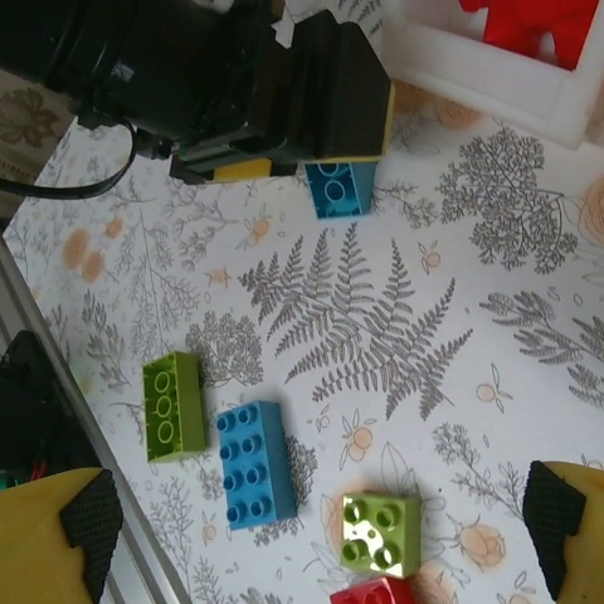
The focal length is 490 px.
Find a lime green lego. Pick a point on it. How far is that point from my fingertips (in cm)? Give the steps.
Where the fingertips would meet: at (321, 488), depth: about 9.3 cm
Lime green lego: at (380, 525), depth: about 21.4 cm
Forward = object depth - fingertip depth = 21.4 - 9.3 = 12.1 cm
Right of the fingertips: about 2.7 cm
Down from the fingertips: about 6.2 cm
Total distance = sqrt(forward^2 + right^2 + down^2) = sqrt(12.1^2 + 2.7^2 + 6.2^2) = 13.9 cm
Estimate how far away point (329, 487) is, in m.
0.257
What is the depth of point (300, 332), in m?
0.292
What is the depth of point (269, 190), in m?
0.337
